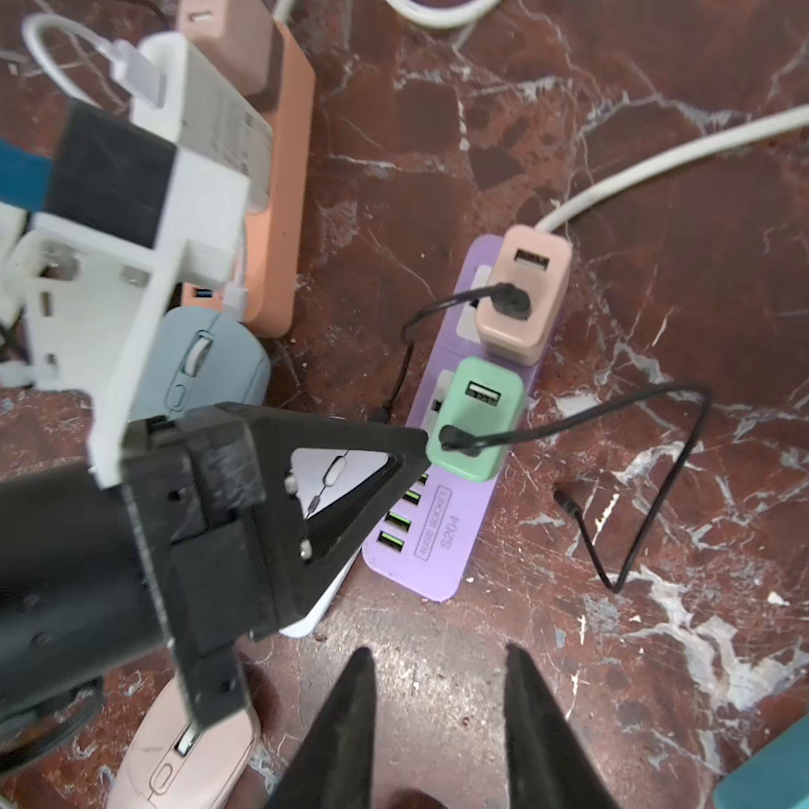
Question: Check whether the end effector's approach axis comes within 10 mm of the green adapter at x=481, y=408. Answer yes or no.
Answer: no

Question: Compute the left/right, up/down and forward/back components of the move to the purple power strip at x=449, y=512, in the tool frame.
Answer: Move the gripper 5 mm right, 46 mm down and 105 mm forward.

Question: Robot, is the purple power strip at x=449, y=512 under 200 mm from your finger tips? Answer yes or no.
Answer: yes

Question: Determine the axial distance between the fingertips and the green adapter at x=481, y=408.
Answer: Around 85 mm forward.

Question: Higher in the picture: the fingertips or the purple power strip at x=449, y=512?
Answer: In the picture, the purple power strip at x=449, y=512 appears higher than the fingertips.

